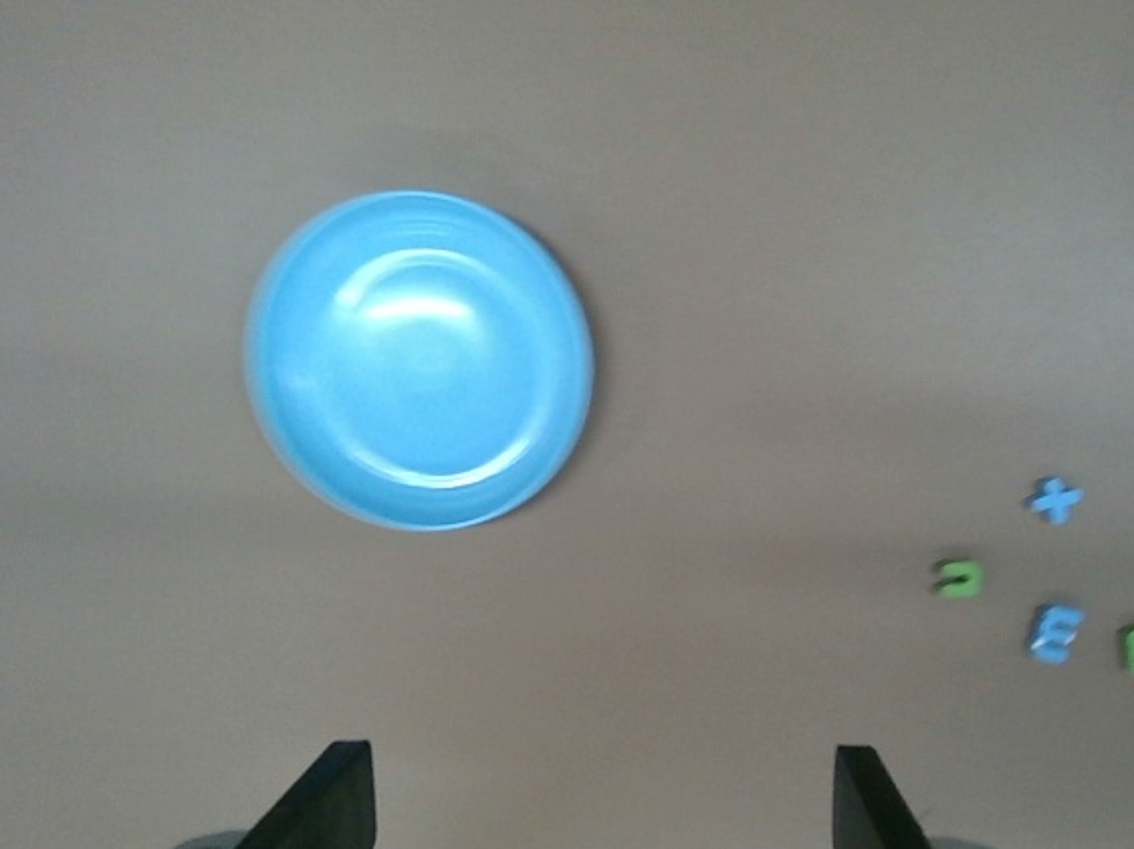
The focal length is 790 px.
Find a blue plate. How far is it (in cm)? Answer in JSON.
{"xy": [418, 347], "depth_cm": 47.6}
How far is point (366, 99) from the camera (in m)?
0.452
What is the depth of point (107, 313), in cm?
47.6
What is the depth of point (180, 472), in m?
0.498
